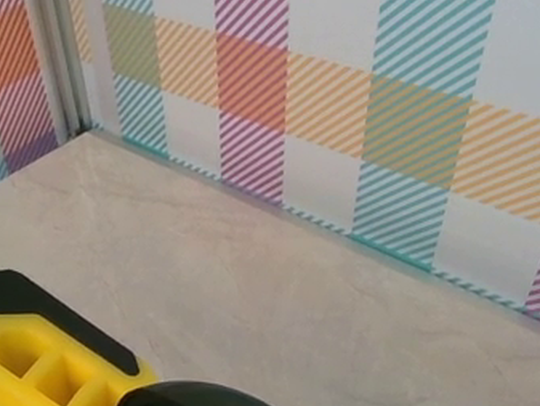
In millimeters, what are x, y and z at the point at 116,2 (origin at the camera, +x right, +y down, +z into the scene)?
(-176, -228, 724)

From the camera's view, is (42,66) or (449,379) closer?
(449,379)

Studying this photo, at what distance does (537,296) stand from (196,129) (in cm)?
39.6

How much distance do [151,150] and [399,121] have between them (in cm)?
35.5

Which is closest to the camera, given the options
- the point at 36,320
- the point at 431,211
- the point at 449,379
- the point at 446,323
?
the point at 36,320

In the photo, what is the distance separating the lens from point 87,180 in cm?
73.4

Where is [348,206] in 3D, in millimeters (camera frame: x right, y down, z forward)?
(78, 4, 660)

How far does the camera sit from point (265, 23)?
2.011ft

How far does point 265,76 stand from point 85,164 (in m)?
0.263

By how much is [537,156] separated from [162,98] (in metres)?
0.415

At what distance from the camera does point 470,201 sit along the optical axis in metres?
0.574

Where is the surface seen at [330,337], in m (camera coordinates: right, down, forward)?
(0.051, 0.116, 0.544)

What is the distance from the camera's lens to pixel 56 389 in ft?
0.387

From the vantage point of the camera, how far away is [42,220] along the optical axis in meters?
0.672

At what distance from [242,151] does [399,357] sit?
294mm

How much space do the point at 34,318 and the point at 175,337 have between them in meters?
0.425

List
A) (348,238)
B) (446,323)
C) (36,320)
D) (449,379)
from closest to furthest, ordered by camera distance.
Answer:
(36,320)
(449,379)
(446,323)
(348,238)

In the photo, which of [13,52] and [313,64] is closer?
[313,64]

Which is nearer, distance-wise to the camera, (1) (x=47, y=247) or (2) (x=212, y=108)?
(1) (x=47, y=247)

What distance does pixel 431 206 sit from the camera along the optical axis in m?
0.601

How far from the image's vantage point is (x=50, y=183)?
0.728m

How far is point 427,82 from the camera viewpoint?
1.790 feet

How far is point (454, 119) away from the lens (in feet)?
1.794
